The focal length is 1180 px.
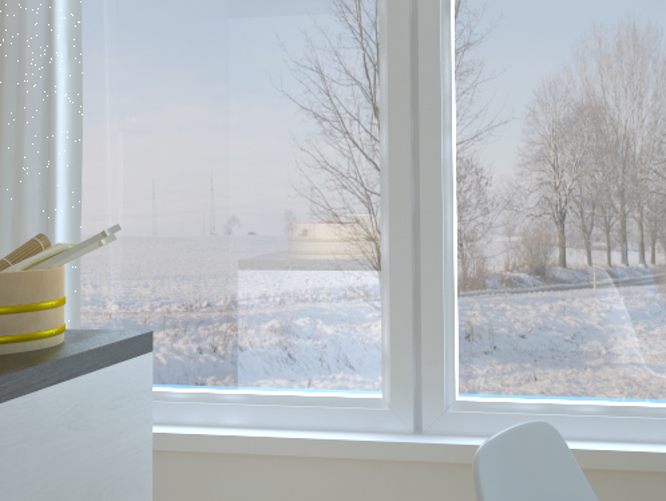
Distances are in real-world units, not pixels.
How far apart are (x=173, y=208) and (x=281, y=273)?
38 centimetres

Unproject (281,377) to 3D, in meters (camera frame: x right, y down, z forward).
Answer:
(-0.15, 0.36, 3.48)

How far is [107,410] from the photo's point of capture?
217cm

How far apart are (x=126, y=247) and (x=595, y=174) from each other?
1397 millimetres

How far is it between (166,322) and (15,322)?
4.93 feet

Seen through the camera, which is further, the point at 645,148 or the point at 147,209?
the point at 147,209

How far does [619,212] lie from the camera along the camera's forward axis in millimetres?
3213

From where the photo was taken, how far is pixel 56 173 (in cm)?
344

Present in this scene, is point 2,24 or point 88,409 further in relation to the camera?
point 2,24

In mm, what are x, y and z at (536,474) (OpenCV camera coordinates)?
(282, 306, 1670)

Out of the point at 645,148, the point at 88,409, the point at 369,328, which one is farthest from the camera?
the point at 369,328

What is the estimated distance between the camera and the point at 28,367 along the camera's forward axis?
190 cm

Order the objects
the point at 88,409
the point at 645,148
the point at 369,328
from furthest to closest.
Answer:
the point at 369,328 → the point at 645,148 → the point at 88,409

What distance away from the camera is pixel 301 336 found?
3.46 m

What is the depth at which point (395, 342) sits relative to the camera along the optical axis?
11.0 ft

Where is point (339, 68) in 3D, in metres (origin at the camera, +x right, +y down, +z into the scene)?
(0.02, -0.52, 3.39)

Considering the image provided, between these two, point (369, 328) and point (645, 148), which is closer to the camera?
point (645, 148)

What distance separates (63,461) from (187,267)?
5.08 ft

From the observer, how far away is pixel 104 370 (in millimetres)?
2158

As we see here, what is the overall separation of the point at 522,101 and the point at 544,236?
0.38 m

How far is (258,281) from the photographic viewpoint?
3482 mm

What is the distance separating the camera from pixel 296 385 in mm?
3470

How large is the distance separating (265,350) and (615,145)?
1158 mm
